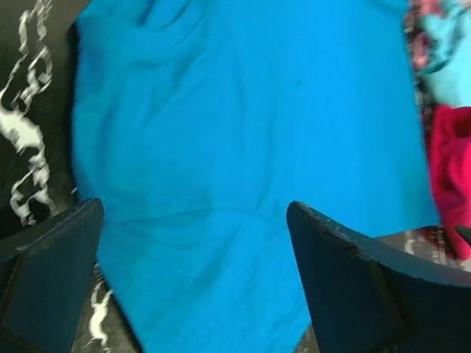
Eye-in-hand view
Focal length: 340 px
Input: lateral offset of the teal-blue t-shirt seen at x=244, y=86 from the gripper fingers, in m?
Output: right by 0.041 m
Input: tcp to the teal-blue t-shirt seen at x=244, y=86 along the approach axis, how far
Give it in m.
Output: 0.169 m
